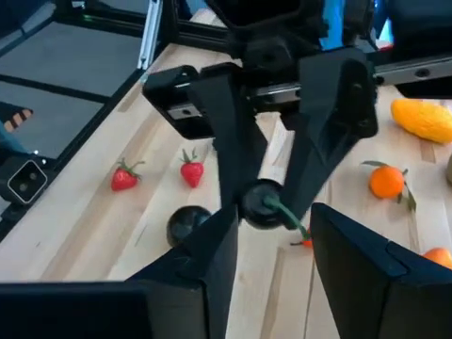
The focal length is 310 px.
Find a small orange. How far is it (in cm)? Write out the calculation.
Location: (386, 184)
Opposite edges: (387, 166), (387, 198)
Apparent size = 198 − 166 = 32 px
Actual size ≈ 4.4 cm
Distance from the camera = focal length × actual size ÷ apparent size = 310 × 4.4 ÷ 32 = 42.6 cm
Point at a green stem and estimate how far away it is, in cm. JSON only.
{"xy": [270, 201], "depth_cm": 13.5}
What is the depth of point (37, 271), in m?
0.34
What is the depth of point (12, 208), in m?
0.38
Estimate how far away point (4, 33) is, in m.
2.09
